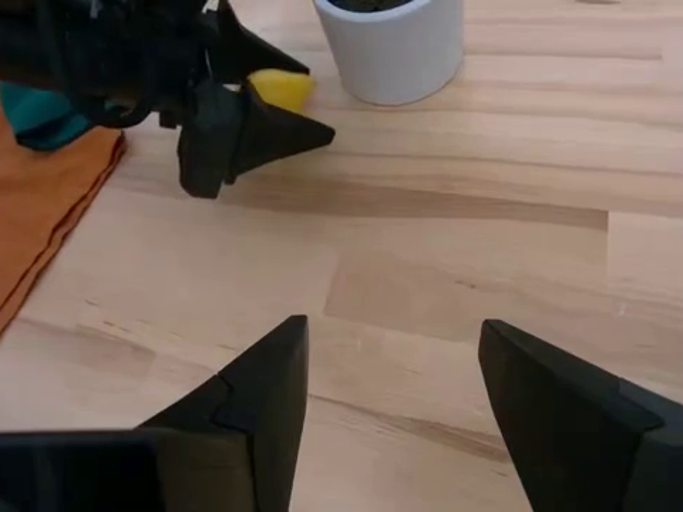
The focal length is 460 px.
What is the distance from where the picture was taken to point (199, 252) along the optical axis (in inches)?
12.77

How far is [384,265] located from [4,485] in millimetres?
256

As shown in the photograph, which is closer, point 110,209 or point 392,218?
point 392,218

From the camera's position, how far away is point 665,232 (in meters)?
0.25

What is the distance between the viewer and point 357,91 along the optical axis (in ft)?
1.10

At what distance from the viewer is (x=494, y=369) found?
99mm

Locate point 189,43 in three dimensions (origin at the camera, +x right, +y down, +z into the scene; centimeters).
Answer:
(-8.7, -12.2, 26.5)

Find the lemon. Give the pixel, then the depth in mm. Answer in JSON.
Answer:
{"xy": [281, 88], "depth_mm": 337}

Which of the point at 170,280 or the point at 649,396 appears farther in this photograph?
the point at 170,280

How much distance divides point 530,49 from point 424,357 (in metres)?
0.23

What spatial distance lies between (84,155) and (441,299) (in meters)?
0.31

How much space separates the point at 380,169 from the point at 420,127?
42 mm

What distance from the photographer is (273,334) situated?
96mm

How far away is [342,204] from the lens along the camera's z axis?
31.1 cm

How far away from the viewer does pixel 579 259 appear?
0.848 ft

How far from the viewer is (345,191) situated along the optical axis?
1.032 feet

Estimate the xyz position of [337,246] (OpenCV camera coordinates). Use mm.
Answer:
(-2, -6, 299)

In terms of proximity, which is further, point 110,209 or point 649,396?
point 110,209
